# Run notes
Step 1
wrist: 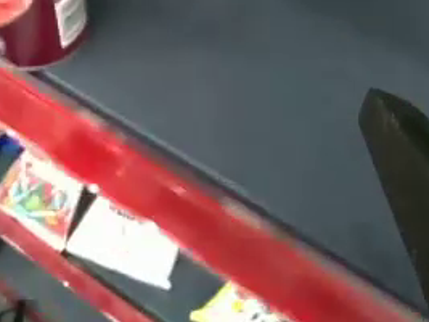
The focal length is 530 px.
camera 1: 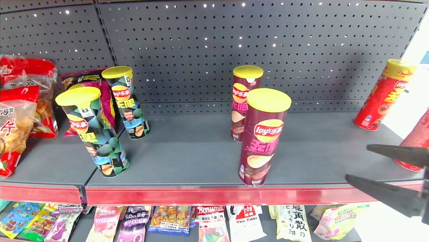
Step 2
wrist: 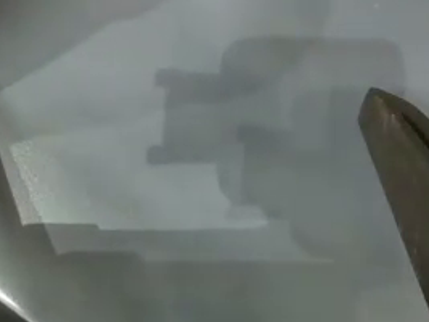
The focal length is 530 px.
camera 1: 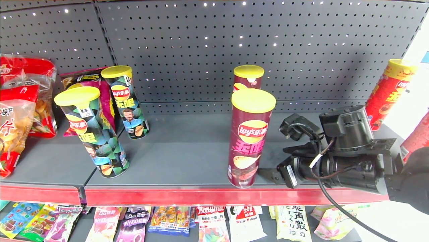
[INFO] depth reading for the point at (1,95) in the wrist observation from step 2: 13cm
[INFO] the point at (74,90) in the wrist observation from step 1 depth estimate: 28cm
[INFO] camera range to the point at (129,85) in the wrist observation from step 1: 29cm
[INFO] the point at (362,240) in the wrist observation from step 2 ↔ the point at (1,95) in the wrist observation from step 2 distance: 10cm
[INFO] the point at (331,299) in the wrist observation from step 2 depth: 15cm
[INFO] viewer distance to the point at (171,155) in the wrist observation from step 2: 14cm
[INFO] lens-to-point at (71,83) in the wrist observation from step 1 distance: 28cm
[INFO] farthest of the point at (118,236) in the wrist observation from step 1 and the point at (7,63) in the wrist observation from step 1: the point at (118,236) in the wrist observation from step 1
